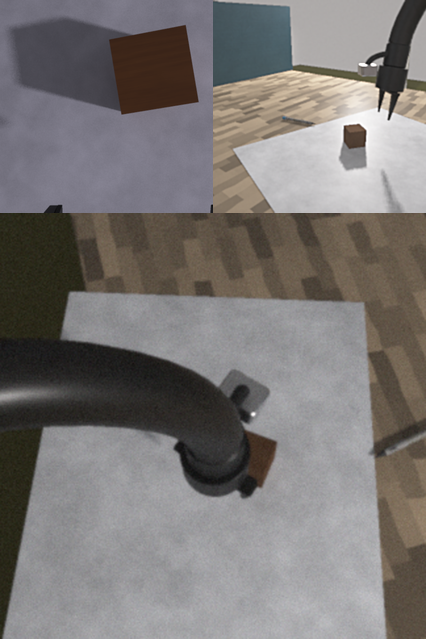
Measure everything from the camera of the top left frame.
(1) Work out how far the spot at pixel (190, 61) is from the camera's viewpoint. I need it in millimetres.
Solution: I'd say 129 millimetres.
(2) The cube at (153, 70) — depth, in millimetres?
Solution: Estimated at 132 millimetres.
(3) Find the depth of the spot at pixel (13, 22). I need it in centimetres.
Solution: About 19.2 centimetres from the camera.
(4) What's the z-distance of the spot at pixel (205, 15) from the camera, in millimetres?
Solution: It's roughly 171 millimetres from the lens.
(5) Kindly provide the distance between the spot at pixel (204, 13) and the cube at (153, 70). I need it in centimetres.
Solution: I'd say 8.0 centimetres.
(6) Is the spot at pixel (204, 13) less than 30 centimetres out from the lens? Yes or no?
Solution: Yes.
